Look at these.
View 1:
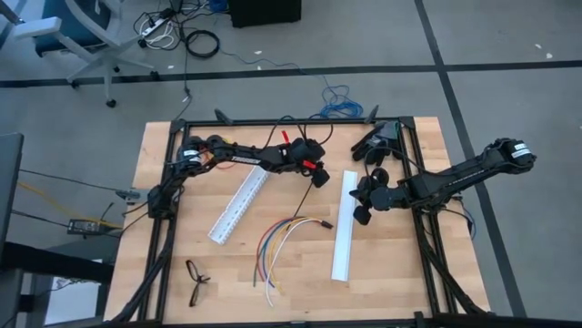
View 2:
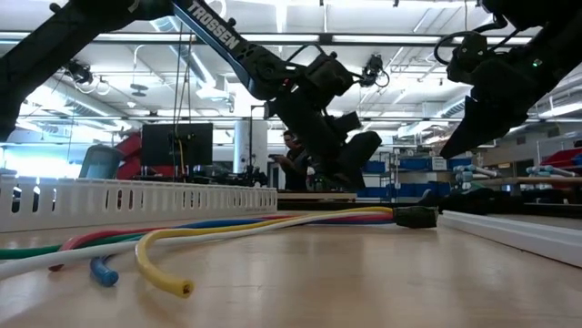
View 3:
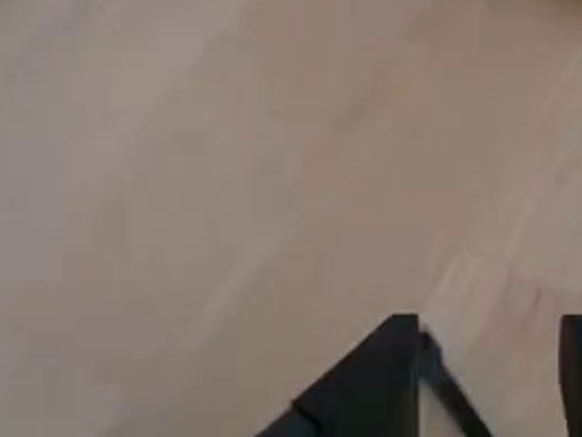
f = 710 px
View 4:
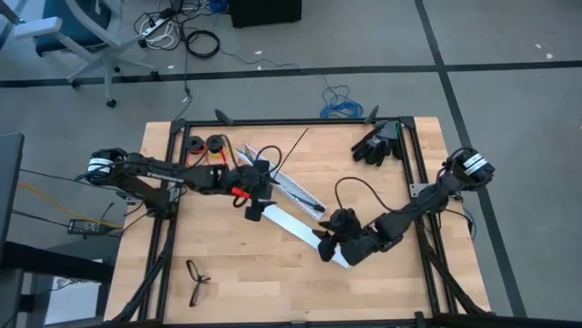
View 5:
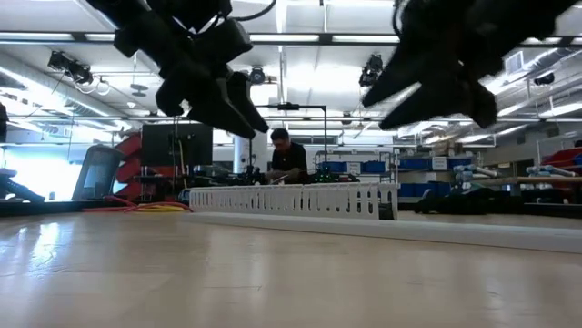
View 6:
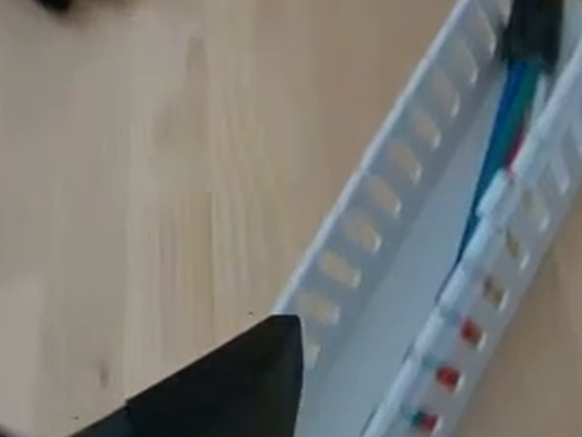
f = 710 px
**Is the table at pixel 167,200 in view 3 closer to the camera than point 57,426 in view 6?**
yep

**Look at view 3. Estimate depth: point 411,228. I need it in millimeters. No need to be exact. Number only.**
155

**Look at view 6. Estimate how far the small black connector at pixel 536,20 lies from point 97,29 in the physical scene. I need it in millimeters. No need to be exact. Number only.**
246

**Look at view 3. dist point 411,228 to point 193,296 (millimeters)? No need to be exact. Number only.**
49

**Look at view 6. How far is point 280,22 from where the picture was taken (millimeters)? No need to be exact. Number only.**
335

